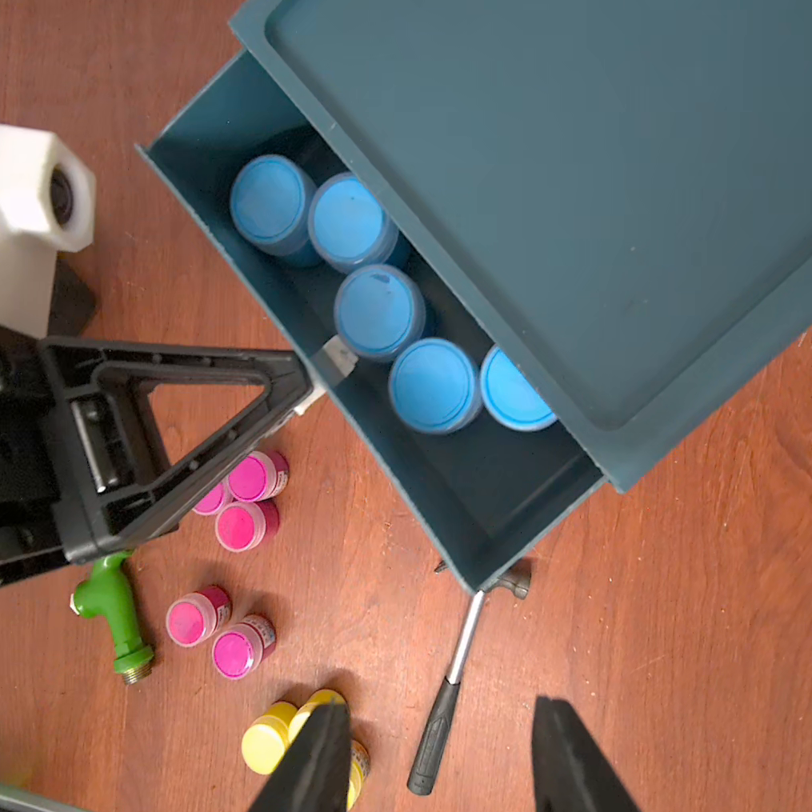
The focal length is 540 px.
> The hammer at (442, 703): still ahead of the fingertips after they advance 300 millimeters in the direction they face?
no
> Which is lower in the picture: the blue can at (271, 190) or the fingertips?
the fingertips
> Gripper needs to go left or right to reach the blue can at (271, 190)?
left
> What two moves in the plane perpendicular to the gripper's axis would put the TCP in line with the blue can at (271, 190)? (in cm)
7.2 to the left, 7.1 up
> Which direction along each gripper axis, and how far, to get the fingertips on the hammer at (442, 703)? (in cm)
0.4 to the left, 23.9 down, 19.4 forward
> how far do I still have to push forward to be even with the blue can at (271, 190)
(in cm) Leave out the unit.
17.2
